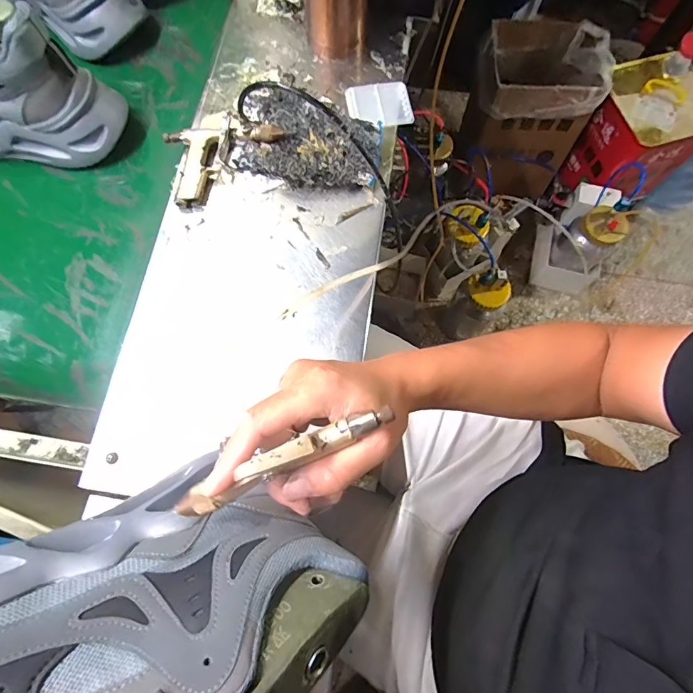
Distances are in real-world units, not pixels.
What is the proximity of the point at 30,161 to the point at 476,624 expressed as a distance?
2.159 ft

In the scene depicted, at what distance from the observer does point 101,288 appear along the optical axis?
1.418ft

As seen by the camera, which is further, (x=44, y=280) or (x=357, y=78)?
(x=357, y=78)

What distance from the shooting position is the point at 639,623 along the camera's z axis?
0.194 meters

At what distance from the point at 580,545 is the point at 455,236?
82.9cm

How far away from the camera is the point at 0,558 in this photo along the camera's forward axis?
0.675 feet

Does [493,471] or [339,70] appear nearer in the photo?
[493,471]

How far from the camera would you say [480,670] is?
28.7cm

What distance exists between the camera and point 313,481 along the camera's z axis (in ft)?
0.723

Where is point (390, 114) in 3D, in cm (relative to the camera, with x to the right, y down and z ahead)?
(5.2, -27.6, 48.2)

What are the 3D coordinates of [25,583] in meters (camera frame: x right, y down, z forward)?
(-0.158, 0.116, 0.199)

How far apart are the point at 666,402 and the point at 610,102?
3.346ft

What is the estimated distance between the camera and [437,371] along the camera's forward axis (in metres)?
0.279

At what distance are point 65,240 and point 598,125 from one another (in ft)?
3.909

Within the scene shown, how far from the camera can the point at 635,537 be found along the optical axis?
218 millimetres

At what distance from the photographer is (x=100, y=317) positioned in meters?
0.424

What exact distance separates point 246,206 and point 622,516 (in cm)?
42.4

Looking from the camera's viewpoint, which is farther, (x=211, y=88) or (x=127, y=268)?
(x=211, y=88)

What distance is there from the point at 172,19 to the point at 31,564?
0.643 metres

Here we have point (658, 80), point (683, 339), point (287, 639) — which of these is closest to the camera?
point (287, 639)

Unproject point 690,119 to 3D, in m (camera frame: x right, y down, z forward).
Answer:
(0.788, -0.519, 0.928)

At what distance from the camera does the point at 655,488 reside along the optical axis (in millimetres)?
226

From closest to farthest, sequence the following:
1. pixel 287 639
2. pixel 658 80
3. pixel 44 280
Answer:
pixel 287 639 < pixel 44 280 < pixel 658 80
